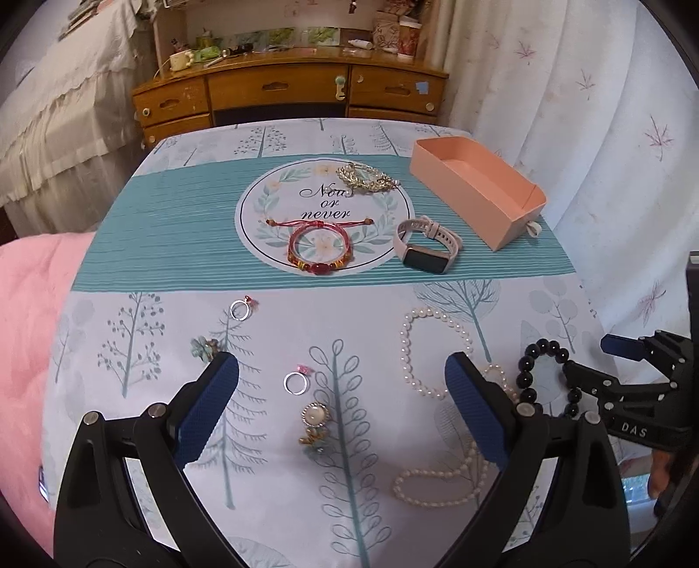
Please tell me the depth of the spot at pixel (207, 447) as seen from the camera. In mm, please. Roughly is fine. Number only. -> 145
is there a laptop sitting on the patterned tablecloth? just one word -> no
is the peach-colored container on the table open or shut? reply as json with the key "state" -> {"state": "open"}
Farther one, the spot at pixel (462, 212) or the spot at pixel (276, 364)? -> spot at pixel (462, 212)
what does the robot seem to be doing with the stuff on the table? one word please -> tidying
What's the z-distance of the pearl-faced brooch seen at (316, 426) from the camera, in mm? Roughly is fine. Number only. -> 162
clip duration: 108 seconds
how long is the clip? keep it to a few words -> 108 seconds
